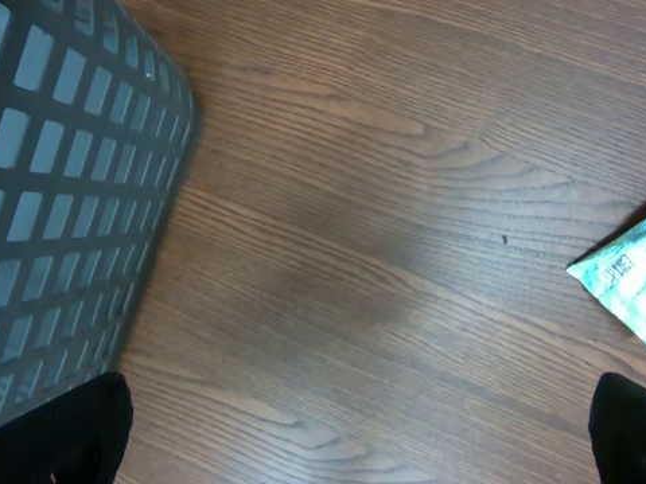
Input: Which one's nearer, the spot at (643, 343) or the spot at (30, 288)?
Output: the spot at (30, 288)
Input: Measure the straight-line distance from the spot at (643, 343) to the spot at (30, 288).
Output: approx. 0.447 metres
Input: the depth at the spot at (148, 149)?
Output: approx. 0.326 metres
Input: The spot at (448, 284): less than 0.7 metres from camera? (yes/no)
Output: yes
Input: Can you tell how far the spot at (372, 414) is from the camera?
Output: approx. 0.387 metres
Input: Which lies at a shorter distance from the camera: the spot at (539, 202) or the spot at (116, 409)?
Output: the spot at (116, 409)
Input: Tell me how far it is between the spot at (148, 149) and the spot at (448, 284).
Output: approx. 0.261 metres
